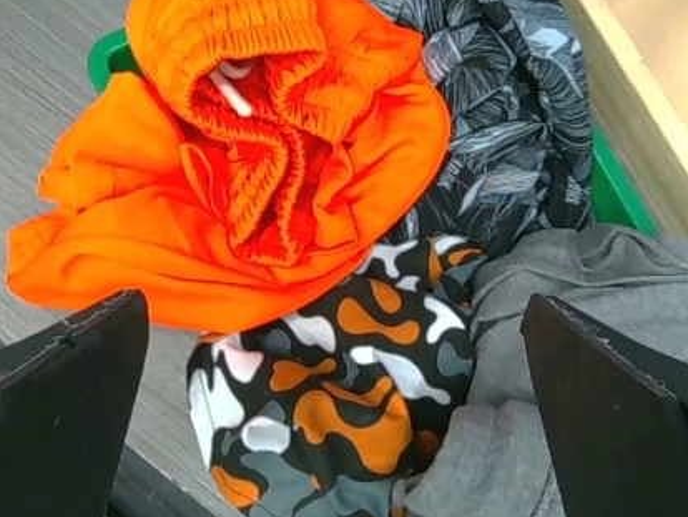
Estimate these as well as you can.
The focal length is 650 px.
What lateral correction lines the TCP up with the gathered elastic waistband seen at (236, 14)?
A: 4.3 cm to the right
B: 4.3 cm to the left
B
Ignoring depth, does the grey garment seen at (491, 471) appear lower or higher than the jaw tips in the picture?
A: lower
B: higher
A
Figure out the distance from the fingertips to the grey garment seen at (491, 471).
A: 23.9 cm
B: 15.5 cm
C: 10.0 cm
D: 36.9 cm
B
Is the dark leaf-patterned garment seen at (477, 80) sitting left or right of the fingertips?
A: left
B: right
B
